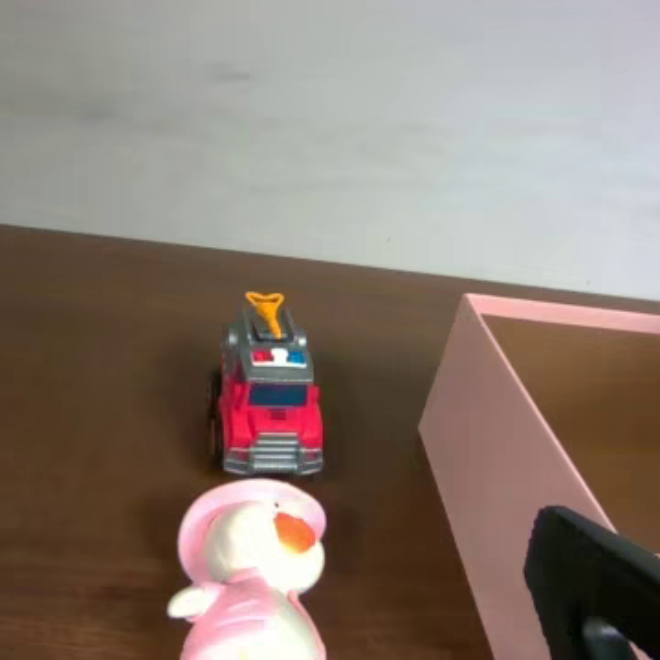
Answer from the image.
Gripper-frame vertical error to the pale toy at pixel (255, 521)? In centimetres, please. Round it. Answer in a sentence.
The gripper's vertical error to the pale toy at pixel (255, 521), expressed in its own frame, is 11 centimeters down.
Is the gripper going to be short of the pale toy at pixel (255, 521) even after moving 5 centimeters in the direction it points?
Yes
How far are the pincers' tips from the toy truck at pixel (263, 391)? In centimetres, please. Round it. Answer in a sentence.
The toy truck at pixel (263, 391) is 22 centimeters away.
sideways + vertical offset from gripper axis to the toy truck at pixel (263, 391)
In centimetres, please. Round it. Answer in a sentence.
To center the toy truck at pixel (263, 391) on the tool axis, the gripper moves 1 centimeter right and 9 centimeters down.
